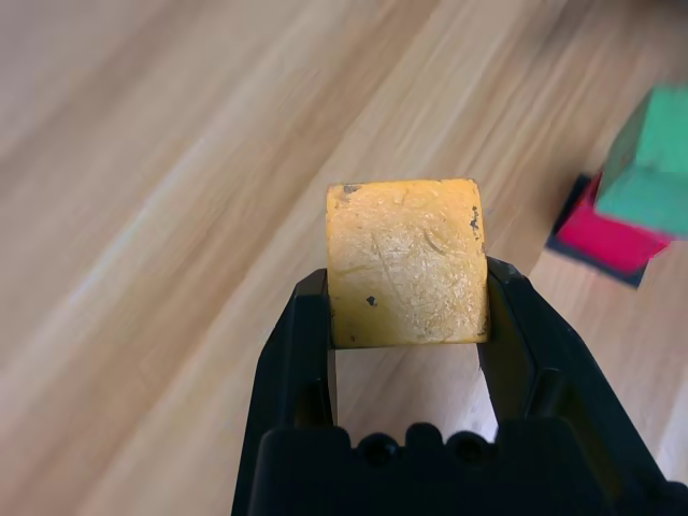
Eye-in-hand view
Q: Estimate the real-world distance between the spot at pixel [441, 172] and the spot at pixel [403, 166]. Measure in m.
A: 0.023 meters
Q: What distance is the spot at pixel [104, 381] from the camera at, in m?
A: 0.232 meters
Q: what depth is the spot at pixel [441, 172] at
Measure in m.
A: 0.254 meters
Q: Distance to the spot at pixel [99, 288] exceeds distance to the spot at pixel [307, 434] by how much, in m?
A: 0.192 meters
Q: From where this photo was taken, how far away is the spot at pixel [403, 166], in m?
A: 0.259 meters
Q: I need to know if the spot at pixel [202, 321] is closer than 0.59 meters to the camera.
A: yes
Q: I want to know how far the spot at pixel [155, 134] is from the camera. Measure in m.
A: 0.295 meters
